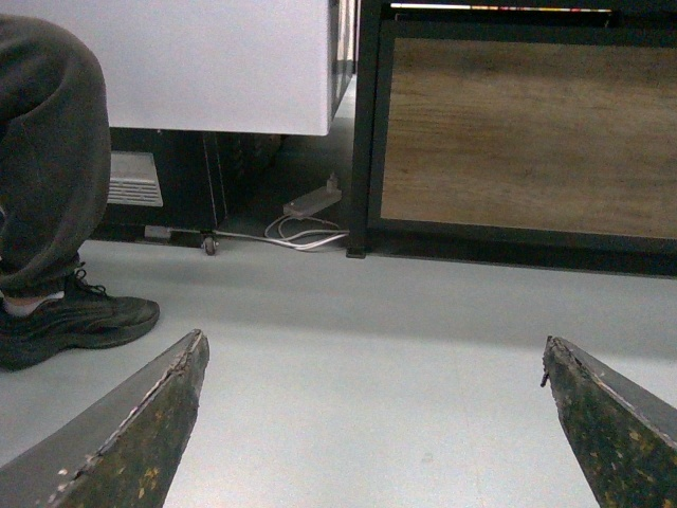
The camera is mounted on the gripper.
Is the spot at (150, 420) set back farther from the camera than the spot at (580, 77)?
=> no
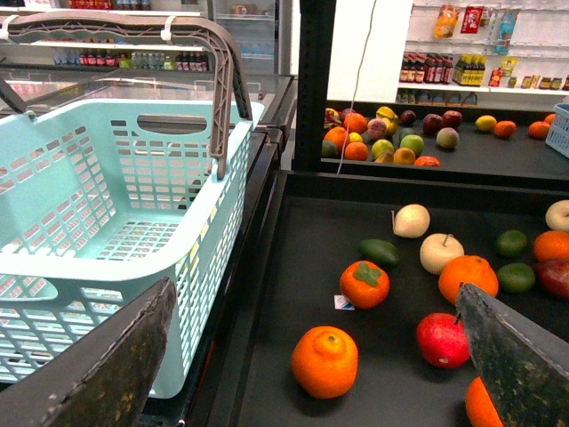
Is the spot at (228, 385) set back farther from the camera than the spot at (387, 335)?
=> no
